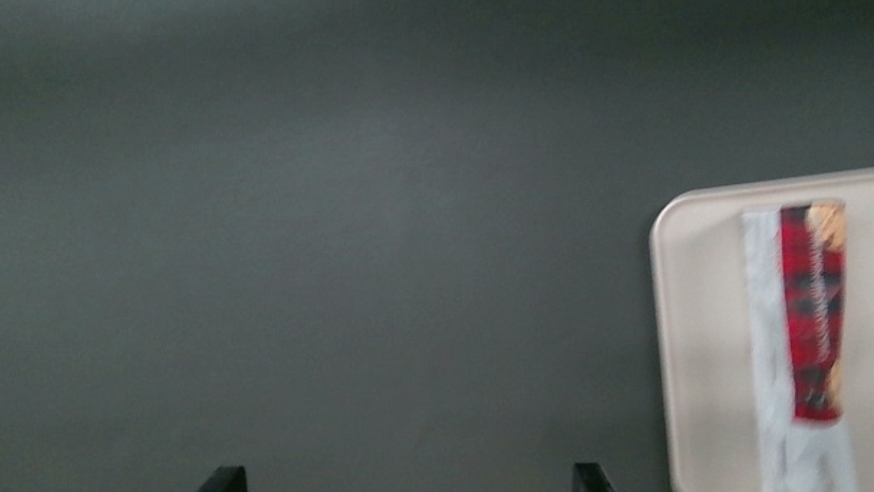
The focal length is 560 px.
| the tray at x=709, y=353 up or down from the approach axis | Down. |
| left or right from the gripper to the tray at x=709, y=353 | Right. |
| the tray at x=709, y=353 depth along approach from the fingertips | 28.1 cm. |
